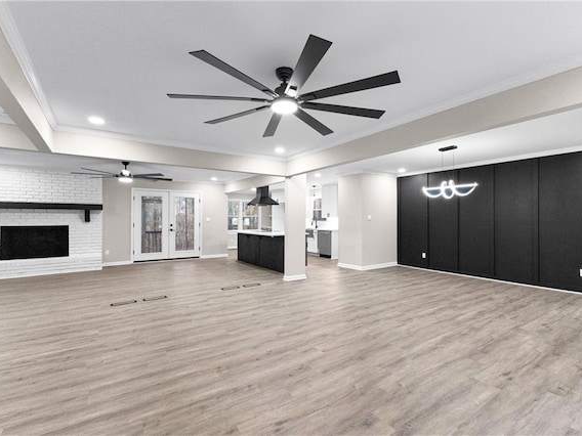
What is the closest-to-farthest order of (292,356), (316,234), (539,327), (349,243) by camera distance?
1. (292,356)
2. (539,327)
3. (349,243)
4. (316,234)

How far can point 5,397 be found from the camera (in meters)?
2.13

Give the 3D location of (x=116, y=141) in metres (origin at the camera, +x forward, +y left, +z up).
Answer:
(4.25, 2.63, 1.15)

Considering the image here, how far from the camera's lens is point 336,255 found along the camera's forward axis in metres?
9.50

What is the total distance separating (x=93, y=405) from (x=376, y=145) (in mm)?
4064

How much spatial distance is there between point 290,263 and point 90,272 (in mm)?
5000

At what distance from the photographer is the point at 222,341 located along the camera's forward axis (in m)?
3.11

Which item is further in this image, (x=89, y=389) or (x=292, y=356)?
(x=292, y=356)

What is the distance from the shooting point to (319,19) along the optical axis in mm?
1878

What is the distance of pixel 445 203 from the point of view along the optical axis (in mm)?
7024

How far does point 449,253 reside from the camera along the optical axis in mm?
6962

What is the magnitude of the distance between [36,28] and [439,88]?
132 inches

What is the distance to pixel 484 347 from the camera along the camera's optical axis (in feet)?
9.80

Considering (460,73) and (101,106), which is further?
(101,106)

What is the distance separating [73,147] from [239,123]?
7.79ft

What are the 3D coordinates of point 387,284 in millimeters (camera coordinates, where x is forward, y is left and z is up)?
(5768, -1960, -1339)

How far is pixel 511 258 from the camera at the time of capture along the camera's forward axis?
5936mm

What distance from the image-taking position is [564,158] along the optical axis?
528 cm

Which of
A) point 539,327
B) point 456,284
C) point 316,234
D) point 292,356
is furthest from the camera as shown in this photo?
point 316,234

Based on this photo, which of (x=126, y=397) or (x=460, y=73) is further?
(x=460, y=73)

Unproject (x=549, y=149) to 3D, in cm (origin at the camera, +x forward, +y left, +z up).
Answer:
(531, -480, 126)

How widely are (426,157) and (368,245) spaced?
263 cm

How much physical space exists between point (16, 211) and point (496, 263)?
1097cm
